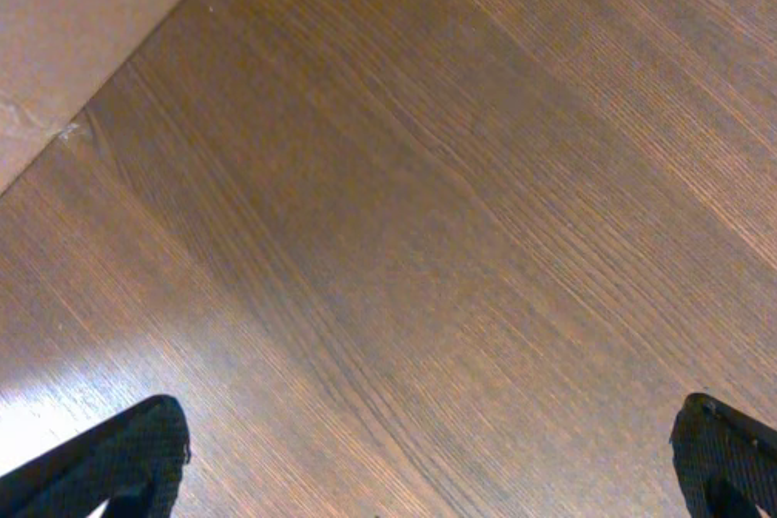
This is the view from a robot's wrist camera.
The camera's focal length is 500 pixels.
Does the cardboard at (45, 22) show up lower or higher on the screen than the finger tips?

The cardboard at (45, 22) is higher in the photo.

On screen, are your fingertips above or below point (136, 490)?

In the shot, the fingertips are above point (136, 490).

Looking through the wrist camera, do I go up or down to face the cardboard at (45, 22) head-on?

Up, as the camera sees it.

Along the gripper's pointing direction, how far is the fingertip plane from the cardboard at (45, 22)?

Something like 290 mm.

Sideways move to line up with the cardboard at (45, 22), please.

Maybe 261 mm to the left.

